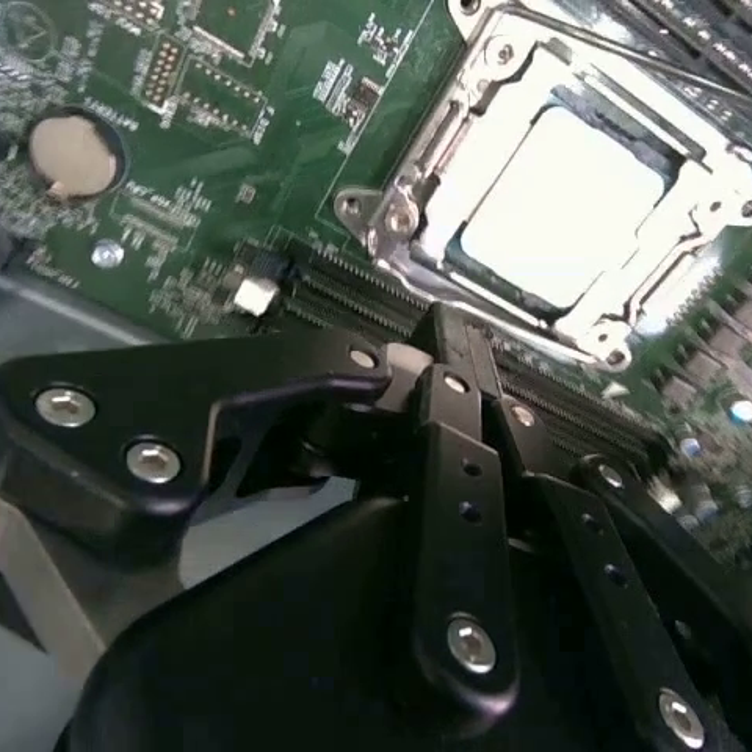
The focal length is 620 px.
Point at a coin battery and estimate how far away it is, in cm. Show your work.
Position in the image: (72, 152)
Endpoints: (31, 165), (120, 140)
Span in the image = sqrt((120 - 31)^2 + (165 - 140)^2) = 92 px
Actual span: about 2.3 cm
Depth = focal length * actual span / span in the image = 620 * 2.3 / 92 = 15.5 cm
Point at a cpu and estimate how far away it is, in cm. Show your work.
Position in the image: (564, 198)
Endpoints: (516, 286), (613, 140)
Span in the image = sqrt((613 - 516)^2 + (286 - 140)^2) = 175 px
Actual span: about 4.4 cm
Depth = focal length * actual span / span in the image = 620 * 4.4 / 175 = 15.6 cm
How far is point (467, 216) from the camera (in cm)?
16.3
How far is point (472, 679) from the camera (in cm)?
6.1
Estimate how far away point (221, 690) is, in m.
0.057
